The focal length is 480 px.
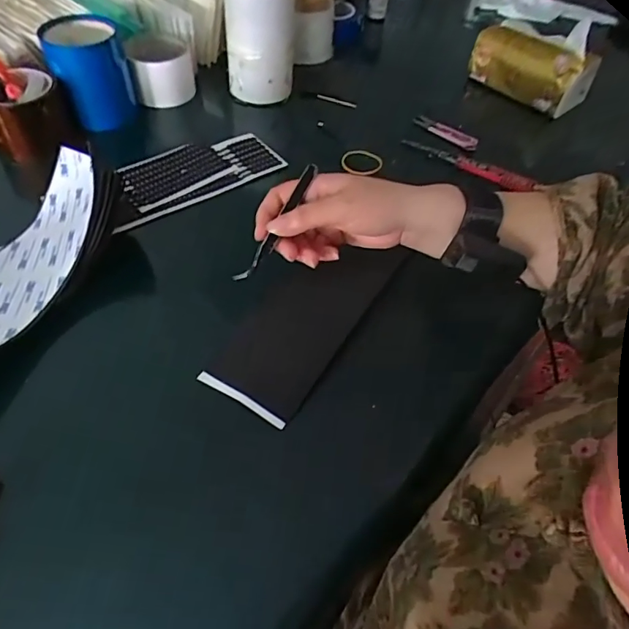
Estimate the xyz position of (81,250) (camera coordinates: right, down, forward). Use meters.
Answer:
(-0.210, -0.058, 0.436)

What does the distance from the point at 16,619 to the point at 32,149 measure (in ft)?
1.594

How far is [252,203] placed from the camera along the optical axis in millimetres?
564

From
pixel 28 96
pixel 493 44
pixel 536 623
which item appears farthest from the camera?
pixel 493 44

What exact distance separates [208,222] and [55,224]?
0.155 m

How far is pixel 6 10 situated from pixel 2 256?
382 mm

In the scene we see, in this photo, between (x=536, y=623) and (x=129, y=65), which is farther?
(x=129, y=65)

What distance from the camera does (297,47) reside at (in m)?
0.664

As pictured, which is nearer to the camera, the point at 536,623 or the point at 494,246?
the point at 536,623

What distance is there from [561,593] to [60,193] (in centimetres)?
50.6

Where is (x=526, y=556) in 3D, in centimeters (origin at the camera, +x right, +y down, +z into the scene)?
(11.5, 13.2, 26.4)

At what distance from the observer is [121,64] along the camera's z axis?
57.7cm

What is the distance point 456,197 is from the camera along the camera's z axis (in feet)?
1.346

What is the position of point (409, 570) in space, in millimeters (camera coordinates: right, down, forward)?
(58, 157, 297)

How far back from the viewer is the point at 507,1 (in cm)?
87.8

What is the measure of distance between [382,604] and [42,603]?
23.0 centimetres

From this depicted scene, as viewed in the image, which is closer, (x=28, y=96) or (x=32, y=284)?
(x=32, y=284)

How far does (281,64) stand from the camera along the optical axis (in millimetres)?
630

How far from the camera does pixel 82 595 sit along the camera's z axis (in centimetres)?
34.1

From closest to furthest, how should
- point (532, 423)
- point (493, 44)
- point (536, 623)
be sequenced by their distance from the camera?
point (536, 623) → point (532, 423) → point (493, 44)

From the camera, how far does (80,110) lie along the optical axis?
1.905 ft

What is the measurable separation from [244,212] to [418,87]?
60.3 centimetres

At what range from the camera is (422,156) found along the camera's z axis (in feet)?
1.962
